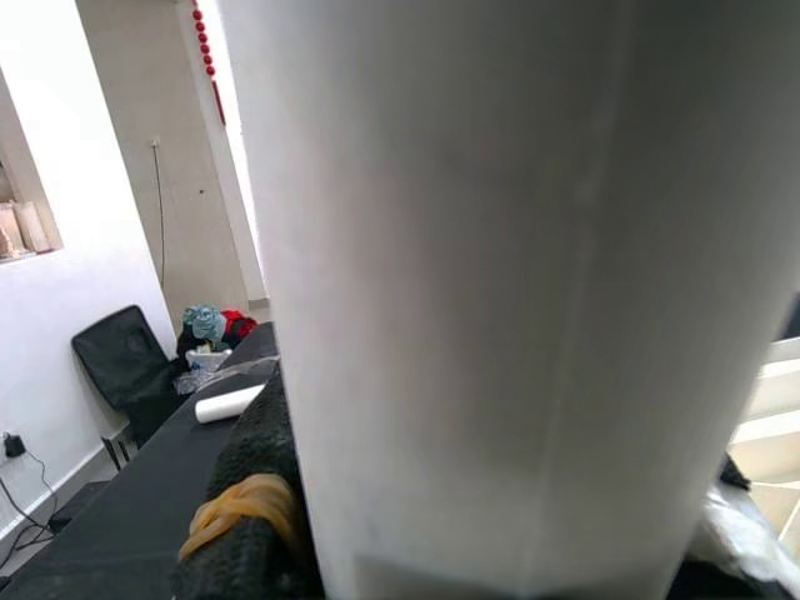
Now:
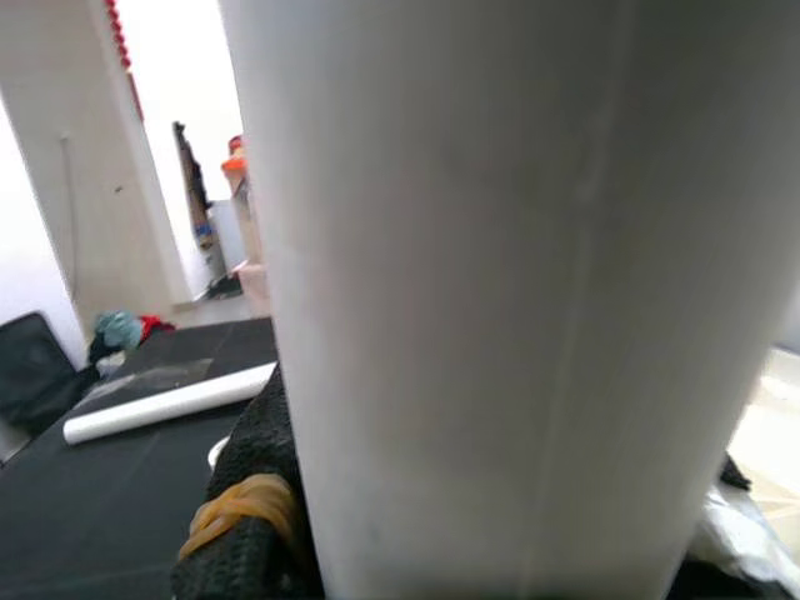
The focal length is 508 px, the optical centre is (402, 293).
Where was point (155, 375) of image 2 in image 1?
[268, 363]
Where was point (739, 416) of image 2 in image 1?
on the gripper
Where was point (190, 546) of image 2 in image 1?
on the gripper
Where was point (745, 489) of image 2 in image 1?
on the gripper
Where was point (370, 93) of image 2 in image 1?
out of view
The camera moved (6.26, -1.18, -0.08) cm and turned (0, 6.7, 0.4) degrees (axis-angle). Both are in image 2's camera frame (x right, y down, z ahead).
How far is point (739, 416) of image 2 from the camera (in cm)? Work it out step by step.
Match in image 1: it moves with the camera, so can't triangulate
Estimated depth ≈ 5.7 cm
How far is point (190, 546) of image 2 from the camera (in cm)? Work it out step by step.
Match in image 1: it moves with the camera, so can't triangulate
Estimated depth ≈ 6.1 cm
